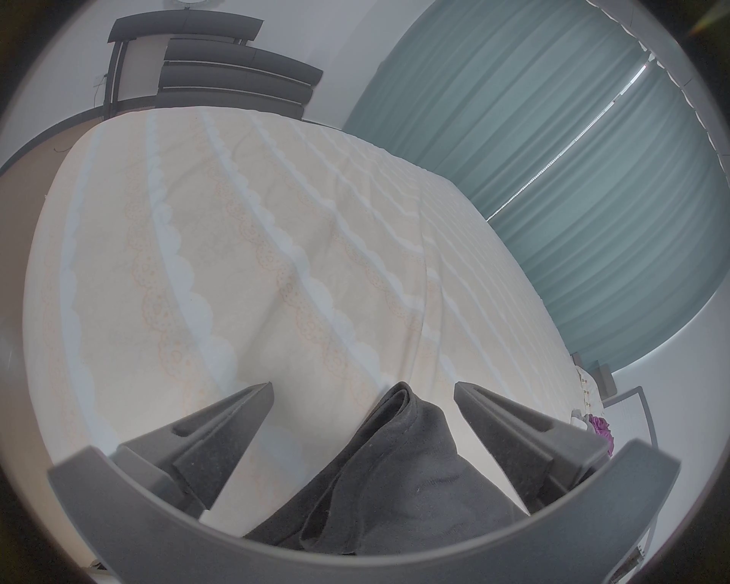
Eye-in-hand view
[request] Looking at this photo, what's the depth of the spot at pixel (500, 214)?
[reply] 1152 millimetres.
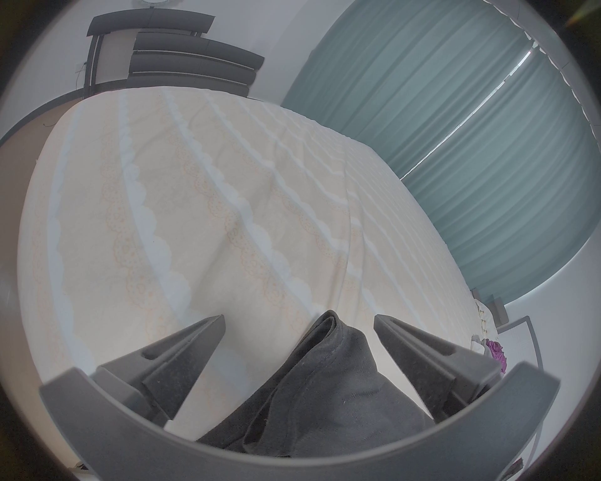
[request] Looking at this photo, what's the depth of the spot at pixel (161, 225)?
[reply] 95 millimetres.
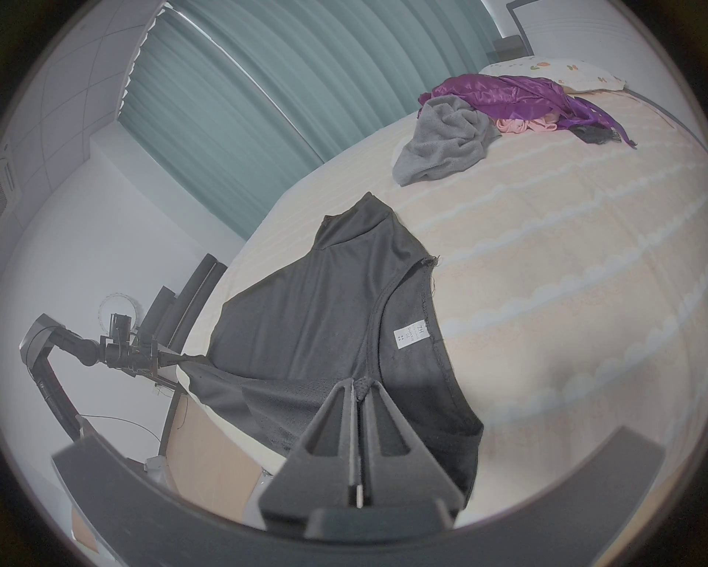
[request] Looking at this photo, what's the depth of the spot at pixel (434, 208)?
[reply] 259 millimetres.
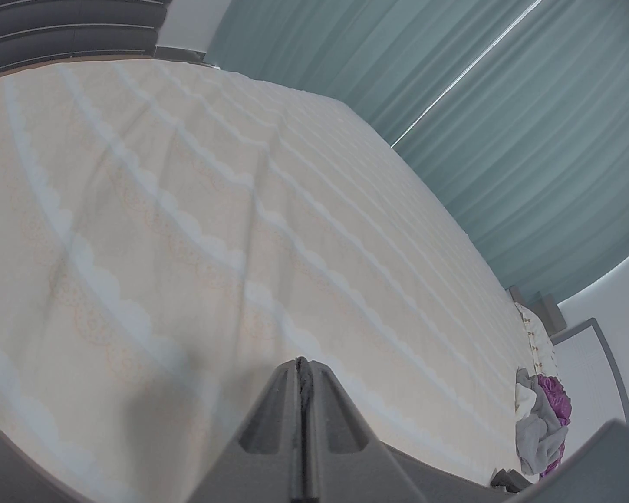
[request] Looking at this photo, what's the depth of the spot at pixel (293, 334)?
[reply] 162 millimetres.
